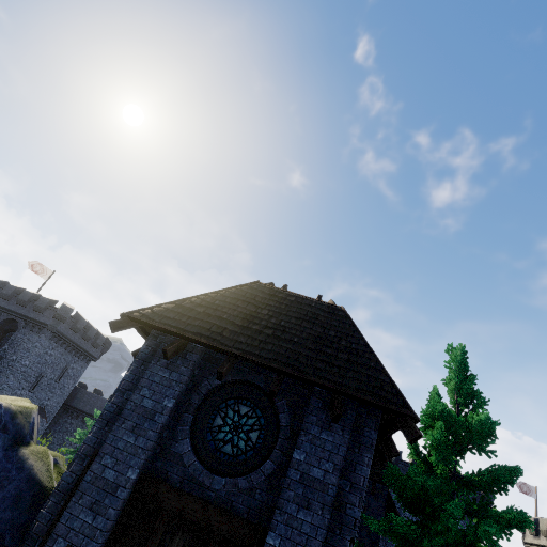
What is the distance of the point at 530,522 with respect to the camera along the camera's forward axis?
7693 millimetres

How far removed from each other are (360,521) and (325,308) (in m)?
12.2

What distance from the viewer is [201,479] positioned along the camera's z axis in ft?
22.4

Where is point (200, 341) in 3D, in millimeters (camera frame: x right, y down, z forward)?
(-1716, 1659, 7946)

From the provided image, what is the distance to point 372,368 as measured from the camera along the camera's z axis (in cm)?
813

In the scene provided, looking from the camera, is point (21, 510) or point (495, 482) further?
point (495, 482)

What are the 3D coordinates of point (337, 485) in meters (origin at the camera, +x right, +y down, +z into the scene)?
(1.25, 4.21, 6.46)

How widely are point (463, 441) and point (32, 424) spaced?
11.4 metres

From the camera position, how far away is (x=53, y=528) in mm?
6347

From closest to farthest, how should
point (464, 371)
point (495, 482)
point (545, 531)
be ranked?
point (495, 482), point (464, 371), point (545, 531)

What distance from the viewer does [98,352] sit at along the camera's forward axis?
46.7m

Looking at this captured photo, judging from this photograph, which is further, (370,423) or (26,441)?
(26,441)

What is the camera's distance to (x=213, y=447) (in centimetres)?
747

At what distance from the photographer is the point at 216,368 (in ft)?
27.0

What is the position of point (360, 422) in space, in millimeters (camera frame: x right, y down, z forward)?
(1898, 3306, 7262)

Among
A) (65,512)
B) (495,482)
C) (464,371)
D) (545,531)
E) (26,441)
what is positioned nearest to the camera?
(65,512)

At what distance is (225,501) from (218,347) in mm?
3118

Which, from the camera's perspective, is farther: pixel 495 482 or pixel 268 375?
pixel 495 482

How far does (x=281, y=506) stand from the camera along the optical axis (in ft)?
20.6

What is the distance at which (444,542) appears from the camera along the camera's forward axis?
7.41 meters

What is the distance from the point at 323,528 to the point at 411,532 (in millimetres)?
3052

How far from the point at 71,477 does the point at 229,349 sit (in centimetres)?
413

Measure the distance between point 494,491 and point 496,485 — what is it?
203mm
